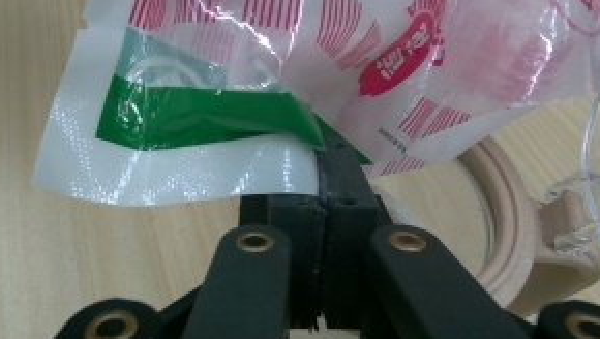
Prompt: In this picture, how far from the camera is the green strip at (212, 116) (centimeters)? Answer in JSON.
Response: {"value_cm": 9.4}

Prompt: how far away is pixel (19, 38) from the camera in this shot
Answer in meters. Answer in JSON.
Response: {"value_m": 0.252}

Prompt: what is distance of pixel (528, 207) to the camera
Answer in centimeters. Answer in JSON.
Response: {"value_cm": 13.8}

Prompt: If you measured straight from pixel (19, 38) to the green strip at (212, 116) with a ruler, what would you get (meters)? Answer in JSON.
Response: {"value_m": 0.228}

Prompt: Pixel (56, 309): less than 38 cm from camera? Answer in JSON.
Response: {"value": true}

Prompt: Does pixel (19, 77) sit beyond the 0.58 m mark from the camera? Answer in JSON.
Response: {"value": false}

